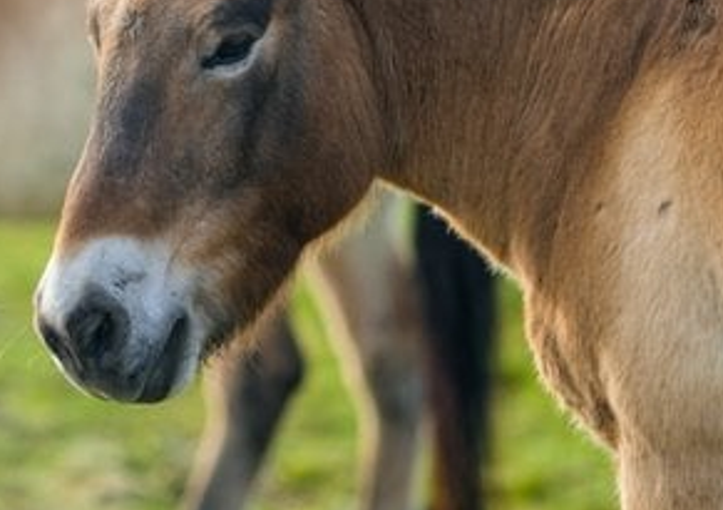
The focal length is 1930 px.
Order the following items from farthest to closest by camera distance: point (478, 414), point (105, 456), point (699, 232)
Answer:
point (105, 456) > point (478, 414) > point (699, 232)

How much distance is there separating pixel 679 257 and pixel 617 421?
1.34 ft

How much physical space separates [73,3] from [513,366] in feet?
13.5

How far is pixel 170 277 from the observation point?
4111 mm

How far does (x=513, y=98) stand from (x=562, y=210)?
1.06 ft

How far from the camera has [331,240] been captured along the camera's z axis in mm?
4595

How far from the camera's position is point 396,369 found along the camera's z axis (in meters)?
7.75

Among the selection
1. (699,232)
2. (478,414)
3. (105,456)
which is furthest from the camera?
(105,456)

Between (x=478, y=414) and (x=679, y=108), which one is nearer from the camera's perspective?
(x=679, y=108)

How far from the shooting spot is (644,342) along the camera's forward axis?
3989 mm

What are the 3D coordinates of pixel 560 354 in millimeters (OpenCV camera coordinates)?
(430, 215, 4282)

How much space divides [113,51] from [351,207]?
681 mm

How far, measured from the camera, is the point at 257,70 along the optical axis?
421 centimetres

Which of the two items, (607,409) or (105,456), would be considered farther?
(105,456)

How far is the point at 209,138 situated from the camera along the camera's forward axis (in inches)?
164

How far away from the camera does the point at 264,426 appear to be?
776 cm

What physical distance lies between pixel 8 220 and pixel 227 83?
4.11 metres

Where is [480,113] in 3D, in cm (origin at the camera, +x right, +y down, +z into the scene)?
(27, -33, 448)

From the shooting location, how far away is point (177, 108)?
13.7 ft

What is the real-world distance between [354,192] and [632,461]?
89cm

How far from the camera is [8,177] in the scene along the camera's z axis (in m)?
7.81

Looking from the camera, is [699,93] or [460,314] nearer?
[699,93]

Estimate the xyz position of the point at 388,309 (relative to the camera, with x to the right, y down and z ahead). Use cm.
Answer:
(11, 22, 780)
